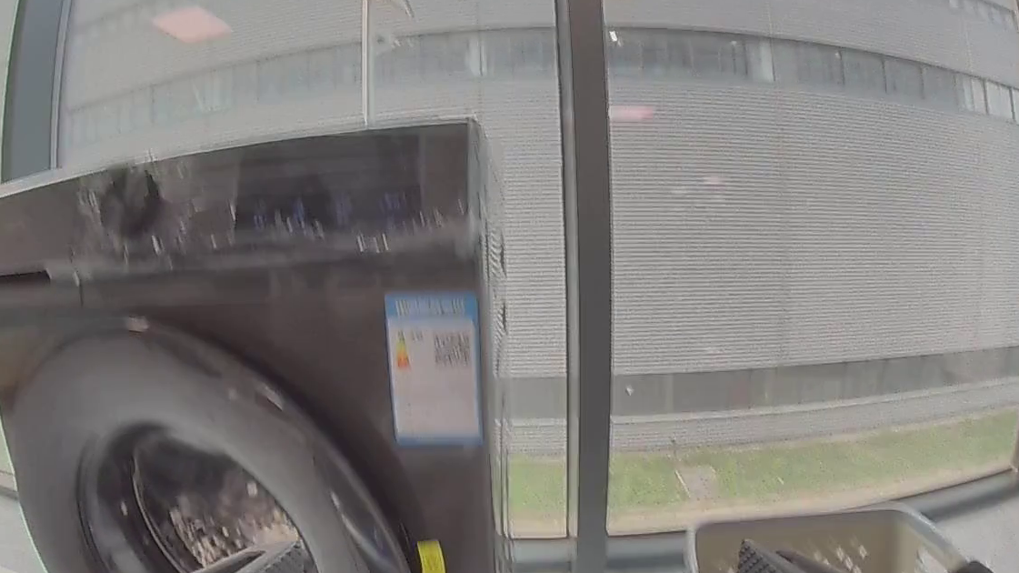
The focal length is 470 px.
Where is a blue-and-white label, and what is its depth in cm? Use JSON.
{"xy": [431, 330], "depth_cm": 33.3}
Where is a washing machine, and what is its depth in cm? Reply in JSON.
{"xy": [249, 345], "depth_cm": 33.8}
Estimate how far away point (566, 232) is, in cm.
87.9
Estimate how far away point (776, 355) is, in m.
1.00
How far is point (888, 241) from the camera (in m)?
0.95
